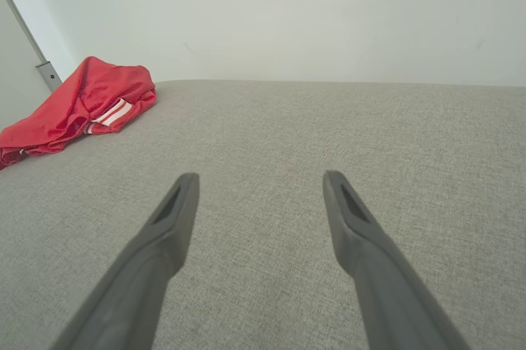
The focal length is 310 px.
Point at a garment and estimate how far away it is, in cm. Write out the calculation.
Position in the image: (68, 111)
Endpoints: (1, 170), (141, 66)
Apparent size = √((141 - 1)² + (170 - 66)²) = 174 px
True size ≈ 24.3 cm
Distance from the camera = focal length × true size / apparent size = 310 × 24.3 / 174 = 43.3 cm
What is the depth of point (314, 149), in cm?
26.3
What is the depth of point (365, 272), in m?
0.075
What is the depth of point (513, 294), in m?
0.140
